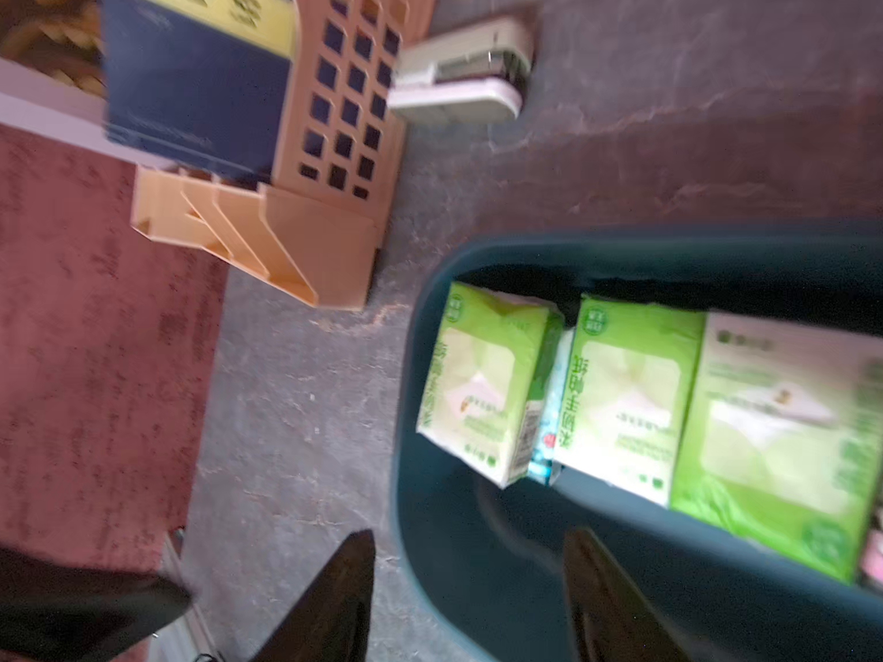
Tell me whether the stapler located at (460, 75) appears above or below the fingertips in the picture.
above
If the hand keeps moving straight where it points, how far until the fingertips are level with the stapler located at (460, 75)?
~8.4 inches
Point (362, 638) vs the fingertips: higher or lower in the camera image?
lower
